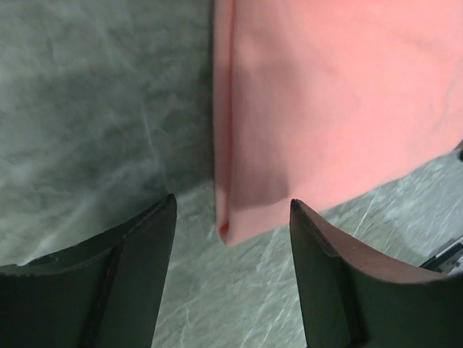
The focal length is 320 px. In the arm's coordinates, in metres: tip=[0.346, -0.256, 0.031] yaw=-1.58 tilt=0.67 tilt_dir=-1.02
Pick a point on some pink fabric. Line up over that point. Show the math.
Pink fabric: pixel (353, 77)
Going straight down, the gripper lands at: (220, 192)
Offset right in the picture ≈ 0.071 m
Offset up in the picture ≈ 0.051 m
Picture right, in the arm's axes = (cos(yaw), sin(yaw)) = (cos(-1.58), sin(-1.58)) = (-0.009, -1.000)
Picture up, in the arm's axes = (-sin(yaw), cos(yaw)) = (1.000, -0.009)
Move = offset right × picture right + offset up × picture up = 0.071 × (-0.009, -1.000) + 0.051 × (1.000, -0.009) = (0.050, -0.071) m
New position = tip + move = (0.346, -0.256) + (0.050, -0.071) = (0.396, -0.327) m
Distance to move = √(0.050² + (-0.071)²) = 0.087 m
Already lined up (within 0.02 m)? 0.087 ≥ 0.02, so no
